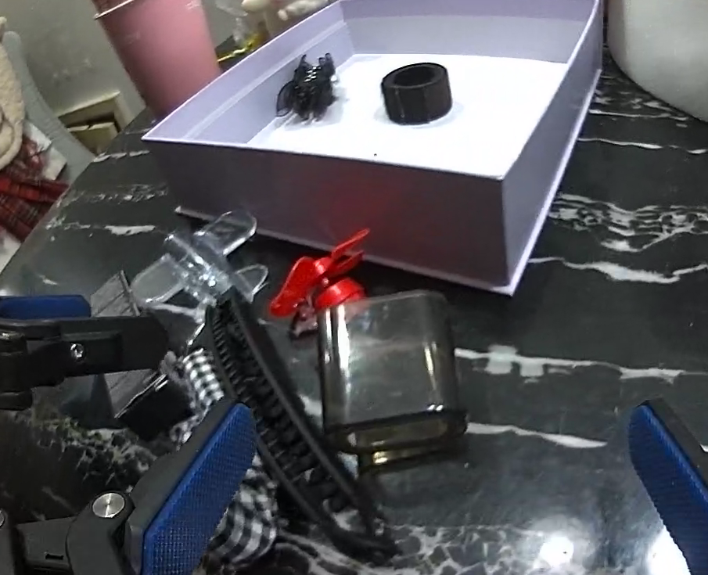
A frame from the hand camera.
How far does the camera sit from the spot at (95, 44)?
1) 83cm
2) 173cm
1)
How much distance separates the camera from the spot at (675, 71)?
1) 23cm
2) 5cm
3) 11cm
1)
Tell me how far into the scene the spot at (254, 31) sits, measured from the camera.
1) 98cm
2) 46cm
2)
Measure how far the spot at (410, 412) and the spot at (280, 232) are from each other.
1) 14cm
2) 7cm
1)
